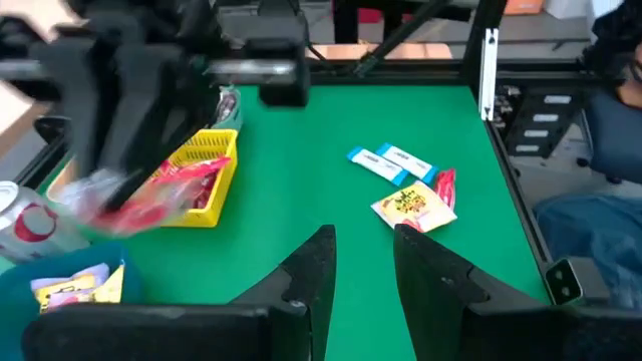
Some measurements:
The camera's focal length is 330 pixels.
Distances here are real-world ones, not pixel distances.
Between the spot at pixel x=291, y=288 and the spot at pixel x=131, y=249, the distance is 440 millimeters.
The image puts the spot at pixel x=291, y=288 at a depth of 64 millimeters.
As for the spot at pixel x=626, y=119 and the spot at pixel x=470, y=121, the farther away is the spot at pixel x=626, y=119.
